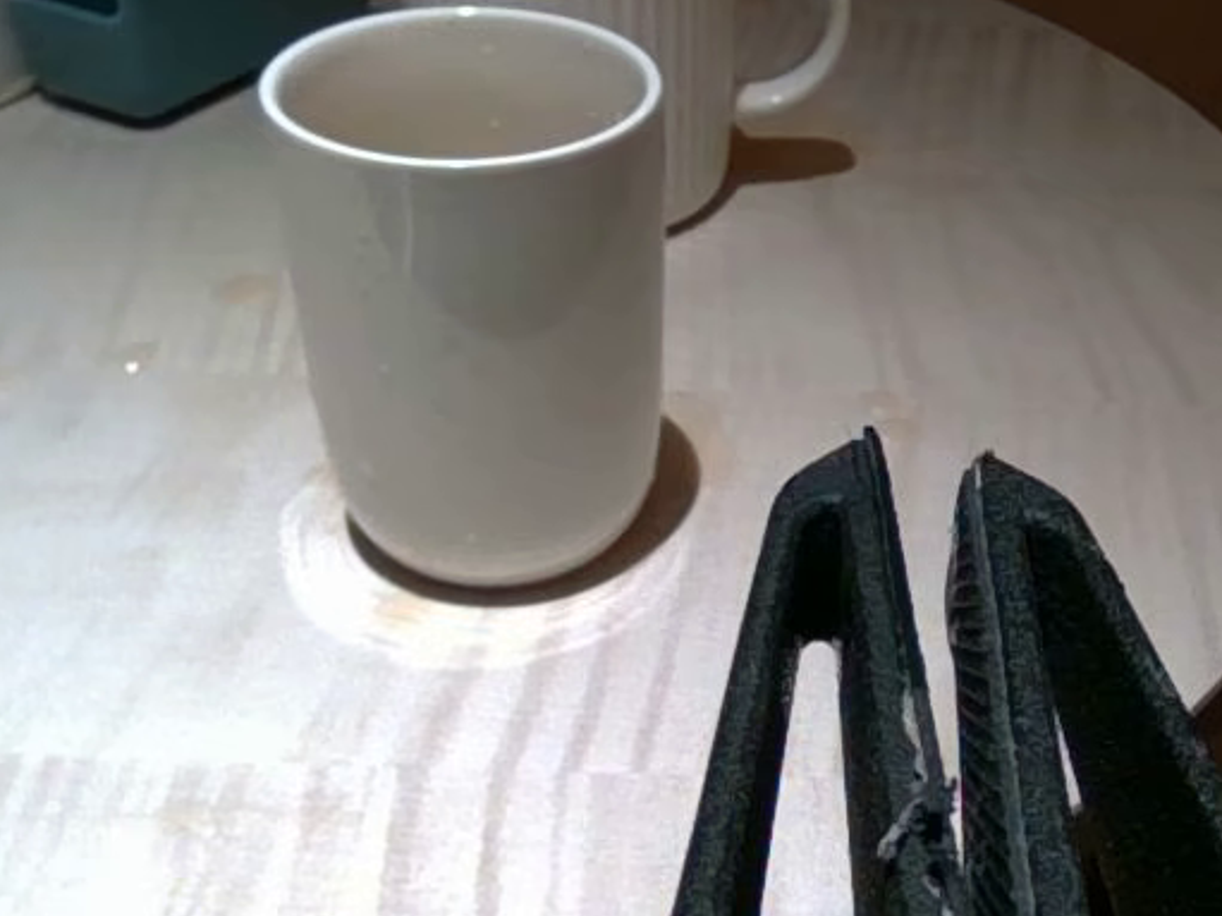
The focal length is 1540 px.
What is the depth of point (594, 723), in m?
0.300
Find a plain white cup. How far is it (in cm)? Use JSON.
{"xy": [472, 290], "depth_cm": 26.6}
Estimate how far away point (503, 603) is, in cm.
32.7
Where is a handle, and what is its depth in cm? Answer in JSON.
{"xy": [838, 15], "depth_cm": 45.2}
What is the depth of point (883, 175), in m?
0.490
